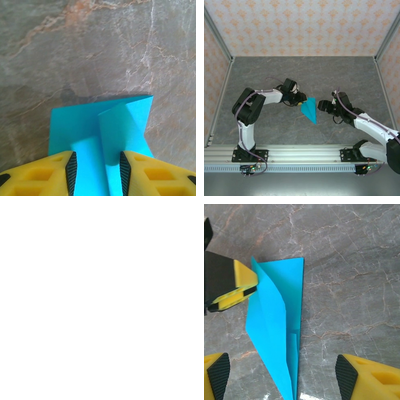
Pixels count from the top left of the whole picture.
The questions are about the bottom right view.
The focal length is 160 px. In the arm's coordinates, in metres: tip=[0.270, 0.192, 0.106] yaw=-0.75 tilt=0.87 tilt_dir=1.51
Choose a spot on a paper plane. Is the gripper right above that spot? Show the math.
Paper plane: pixel (280, 306)
Spot straight below the gripper: (336, 347)
Offset right in the picture ≈ -0.056 m
Offset up in the picture ≈ 0.046 m
Picture right, in the arm's axes = (cos(yaw), sin(yaw)) = (cos(-0.75), sin(-0.75)) = (0.732, -0.682)
Picture up, in the arm's axes = (-sin(yaw), cos(yaw)) = (0.682, 0.732)
Move = offset right × picture right + offset up × picture up = -0.056 × (0.732, -0.682) + 0.046 × (0.682, 0.732) = (-0.010, 0.072) m
Goal = tip + move = (0.270, 0.192) + (-0.010, 0.072) = (0.260, 0.264) m
Length of the move = √((-0.010)² + 0.072²) = 0.073 m
Lined up (within 0.02 m)? 0.073 ≥ 0.02, so no
